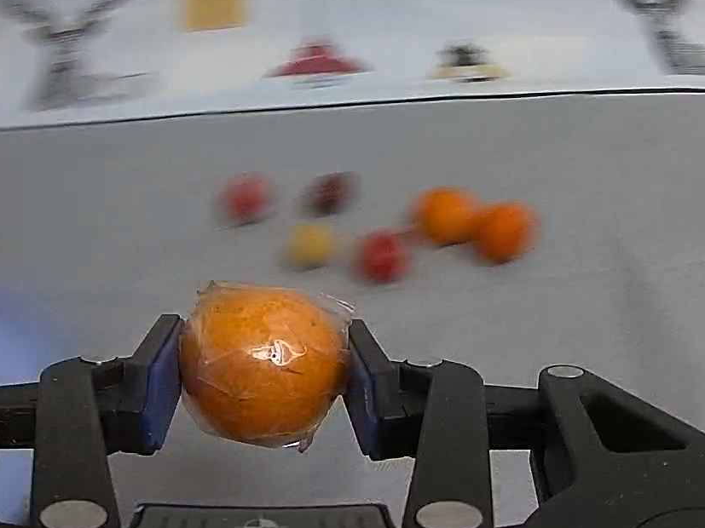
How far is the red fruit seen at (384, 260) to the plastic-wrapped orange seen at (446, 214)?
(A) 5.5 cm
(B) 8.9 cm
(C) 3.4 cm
A
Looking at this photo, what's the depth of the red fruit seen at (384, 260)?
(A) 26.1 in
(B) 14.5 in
B
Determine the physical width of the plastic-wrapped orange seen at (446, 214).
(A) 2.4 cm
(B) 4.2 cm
B
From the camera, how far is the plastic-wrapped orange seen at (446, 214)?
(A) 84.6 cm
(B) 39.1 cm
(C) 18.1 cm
B
